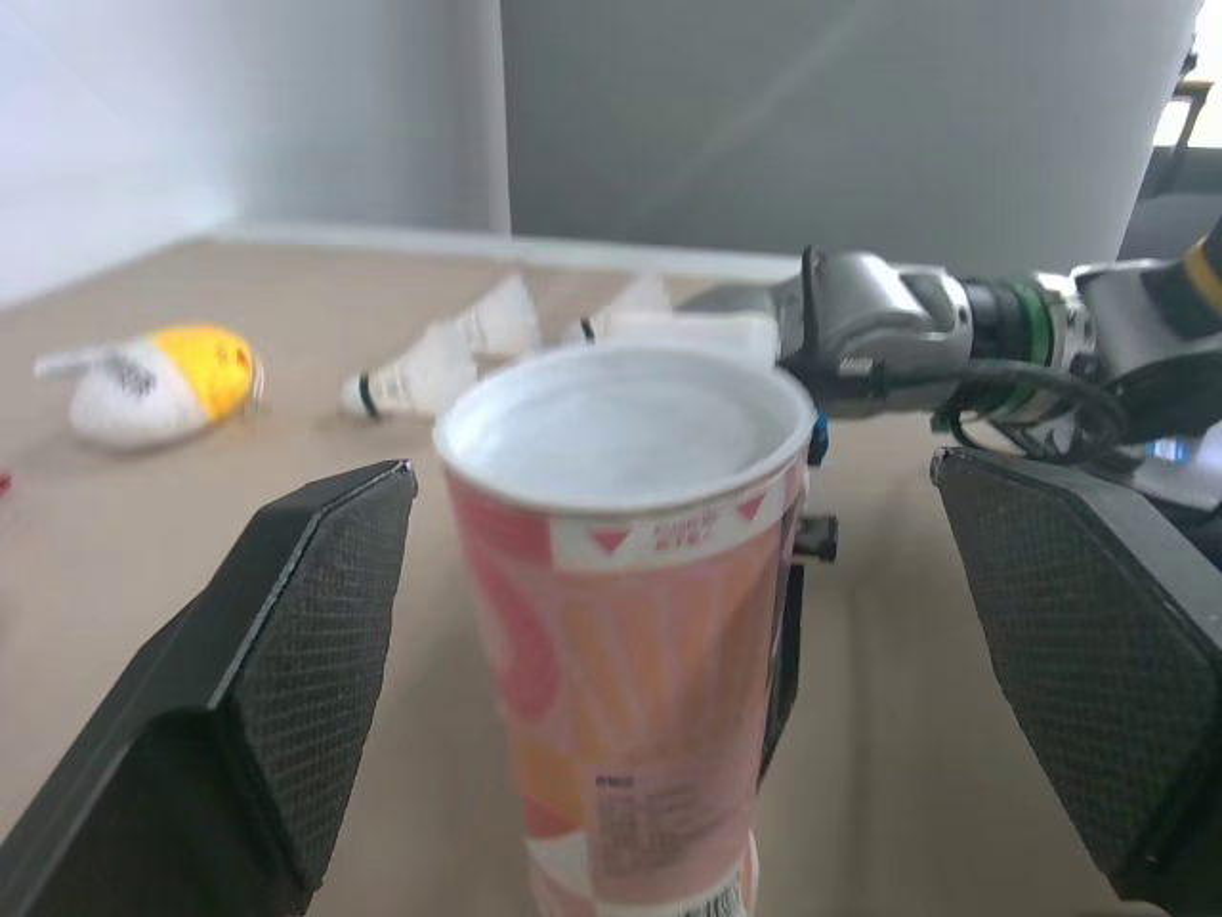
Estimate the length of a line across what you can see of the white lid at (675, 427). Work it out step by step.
Real span: about 7.0 cm
Edges: (436, 427), (810, 427)
Span in pixels = 810 - 436 = 374 px
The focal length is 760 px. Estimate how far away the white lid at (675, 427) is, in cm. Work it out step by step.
Depth = focal length * real span / span in pixels = 760 * 7.0 / 374 = 14.2 cm
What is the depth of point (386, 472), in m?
0.093
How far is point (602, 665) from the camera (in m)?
0.129
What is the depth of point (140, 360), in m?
0.386
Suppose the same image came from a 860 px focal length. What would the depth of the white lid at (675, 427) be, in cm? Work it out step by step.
Depth = focal length * real span / span in pixels = 860 * 7.0 / 374 = 16.1 cm
